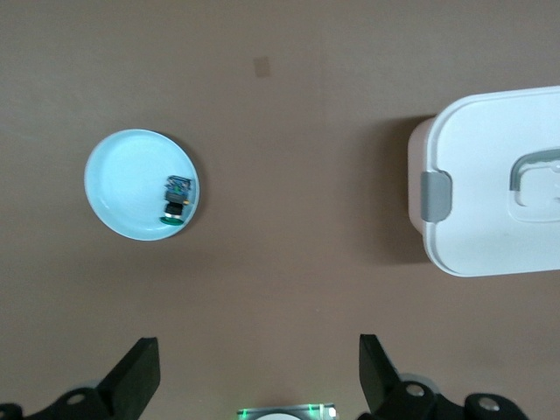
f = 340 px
<question>Please compute the straight-line distance between point (290,52) and point (157,330). Use cm.</question>
<answer>54.1 centimetres</answer>
<question>Compute the depth of point (206,159) in camera coordinates. Use cm.</question>
<answer>56.2 centimetres</answer>
<question>Is point (397,339) less than 30 centimetres from the camera? Write 1 for yes and 0 for no.</question>
<answer>0</answer>
<question>what is distance of point (124,125) to the camera
Use cm.</question>
<answer>54.8 centimetres</answer>
<question>Estimate the camera's range to point (229,155). Use cm.</question>
<answer>56.1 centimetres</answer>
<question>how far is it point (206,159) to point (397,339)
Use cm.</question>
<answer>48.5 centimetres</answer>
<question>What's the range from the camera to point (456,213)? Use cm.</question>
<answer>42.4 centimetres</answer>
<question>Depth estimate for point (290,52), please. Use cm.</question>
<answer>52.6 centimetres</answer>
